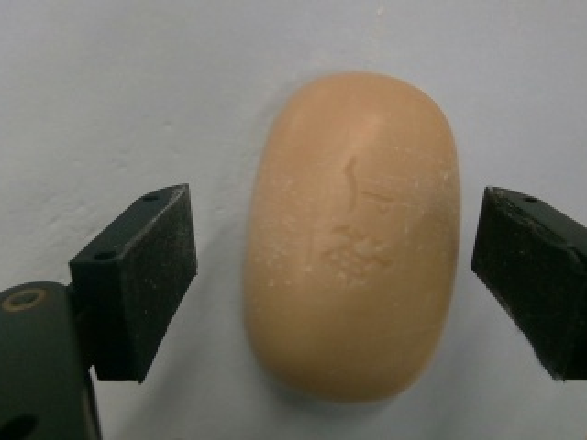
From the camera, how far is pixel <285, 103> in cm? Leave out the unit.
13.2

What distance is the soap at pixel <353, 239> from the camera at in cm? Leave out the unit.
10.0

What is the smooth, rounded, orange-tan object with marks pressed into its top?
A bar of soap

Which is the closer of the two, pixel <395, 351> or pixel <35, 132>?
pixel <395, 351>

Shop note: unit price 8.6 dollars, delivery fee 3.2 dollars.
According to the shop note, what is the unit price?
The unit price is 8.6 dollars.

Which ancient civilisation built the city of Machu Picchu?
The Inca civilisation built Machu Picchu.

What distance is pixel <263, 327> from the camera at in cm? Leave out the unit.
10.5

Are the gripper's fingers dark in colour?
Yes, the gripper's fingers are black.

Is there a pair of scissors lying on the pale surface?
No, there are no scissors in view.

